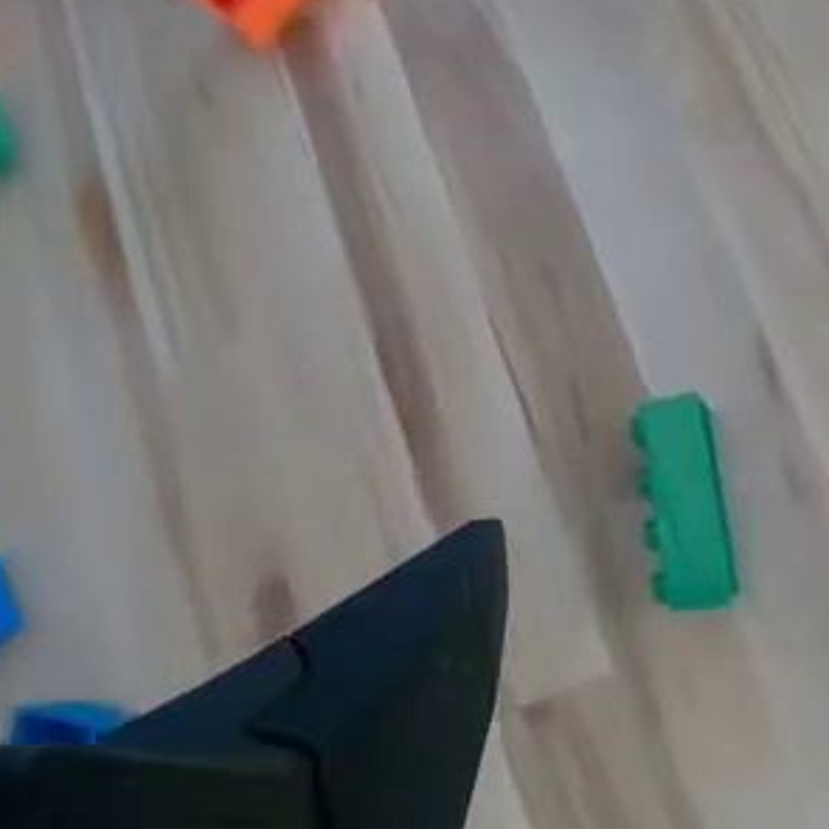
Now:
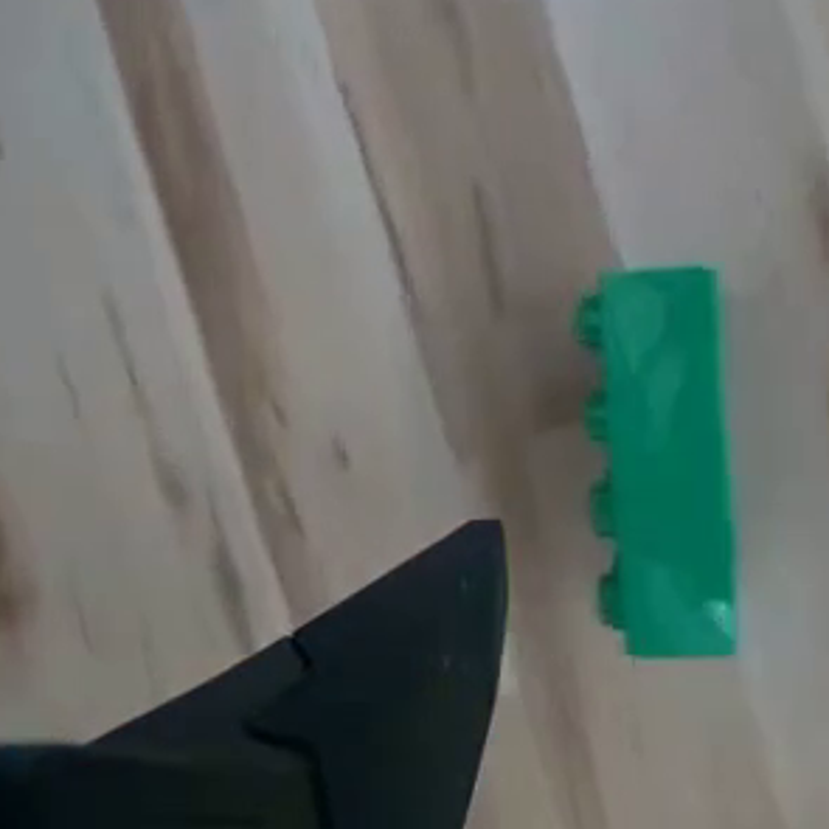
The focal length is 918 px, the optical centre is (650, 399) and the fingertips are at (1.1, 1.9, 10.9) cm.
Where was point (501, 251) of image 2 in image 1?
[586, 407]
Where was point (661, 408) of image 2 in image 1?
[678, 468]
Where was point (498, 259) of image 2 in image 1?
[584, 411]
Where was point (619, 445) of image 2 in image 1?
[657, 496]
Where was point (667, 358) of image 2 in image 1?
[680, 442]
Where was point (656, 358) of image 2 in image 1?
[673, 442]
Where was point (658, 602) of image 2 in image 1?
[686, 578]
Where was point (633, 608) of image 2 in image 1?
[672, 586]
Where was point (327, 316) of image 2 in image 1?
[487, 451]
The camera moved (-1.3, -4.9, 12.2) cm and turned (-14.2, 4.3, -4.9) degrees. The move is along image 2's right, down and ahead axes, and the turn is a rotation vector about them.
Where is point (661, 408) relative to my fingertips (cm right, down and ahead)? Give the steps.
Match in image 1: (678, 468)
Lens distortion: small
Corrected for the turn = (678, 468) rotated by (14.2, -4.3, 4.9) degrees = (613, 238)
Shift in y = 238 - 408 = -170 px
Pixels from centre = 238 - 399 = -161 px
Depth = (focal length × move down - pixels from centre × move ahead) / shift = (918 × (-4.9) - (-161) × 12.2) / (-170) = (-4498.2 - (-1964.2)) / (-170) = -2534 / (-170) = 14.9 cm
Right of the camera = (x - centre x) × depth / focal length = (661 - 650) × 14.9 / 918 = 0.2 cm
Down from the camera = (y - centre y) × depth / focal length = (408 - 399) × 14.9 / 918 = 0.1 cm
From the fingertips = (right, down, depth) - fingertips = (0.2, 0.1, 14.9) - (1.1, 1.9, 10.9) = (-0.9, -1.8, 4.0) cm
Would the fingertips close on that exact spot? no
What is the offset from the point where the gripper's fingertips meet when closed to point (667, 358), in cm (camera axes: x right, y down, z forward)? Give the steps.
Match in image 1: (680, 442)
Lens distortion: small
Corrected for the turn = (680, 442) rotated by (14.2, -4.3, 4.9) degrees = (617, 212)
Shift in y = 212 - 358 = -146 px
Pixels from centre = 212 - 399 = -187 px
Depth = (focal length × move down - pixels from centre × move ahead) / shift = (918 × (-4.9) - (-187) × 12.2) / (-146) = (-4498.2 - (-2281.4)) / (-146) = -2216.8 / (-146) = 15.2 cm
Right of the camera = (x - centre x) × depth / focal length = (667 - 650) × 15.2 / 918 = 0.3 cm
Down from the camera = (y - centre y) × depth / focal length = (358 - 399) × 15.2 / 918 = -0.7 cm
From the fingertips = (right, down, depth) - fingertips = (0.3, -0.7, 15.2) - (1.1, 1.9, 10.9) = (-0.8, -2.6, 4.3) cm
Would the fingertips close on that exact spot? no
